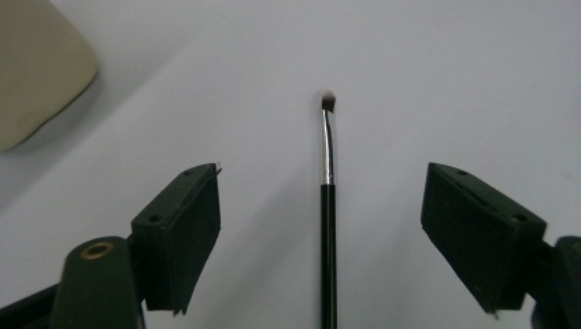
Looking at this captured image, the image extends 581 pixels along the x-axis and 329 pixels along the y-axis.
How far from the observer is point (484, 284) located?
74mm

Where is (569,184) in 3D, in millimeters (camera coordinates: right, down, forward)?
(144, 10, 153)

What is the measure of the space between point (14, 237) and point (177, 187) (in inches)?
5.15

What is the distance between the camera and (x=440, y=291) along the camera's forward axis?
0.14 metres

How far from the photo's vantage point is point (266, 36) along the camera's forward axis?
18.1 centimetres

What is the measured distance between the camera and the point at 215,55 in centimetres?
17.8

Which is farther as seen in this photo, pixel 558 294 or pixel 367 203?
pixel 367 203

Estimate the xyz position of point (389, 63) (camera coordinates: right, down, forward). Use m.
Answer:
(0.058, -0.059, 0.175)

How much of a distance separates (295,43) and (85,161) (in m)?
0.14

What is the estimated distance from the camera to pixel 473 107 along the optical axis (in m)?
0.17

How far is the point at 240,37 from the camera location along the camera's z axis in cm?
18.1

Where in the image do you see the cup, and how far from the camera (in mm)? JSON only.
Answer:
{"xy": [34, 67], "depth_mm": 138}

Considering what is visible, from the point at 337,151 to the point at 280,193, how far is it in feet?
0.13

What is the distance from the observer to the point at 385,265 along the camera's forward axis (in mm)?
143

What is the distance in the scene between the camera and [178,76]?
0.17 m

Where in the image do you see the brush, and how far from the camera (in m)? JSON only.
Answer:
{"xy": [328, 226], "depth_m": 0.148}

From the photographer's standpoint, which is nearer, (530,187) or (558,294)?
(558,294)

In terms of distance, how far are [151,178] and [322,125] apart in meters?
0.10

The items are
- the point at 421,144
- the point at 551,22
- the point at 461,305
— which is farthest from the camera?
the point at 551,22
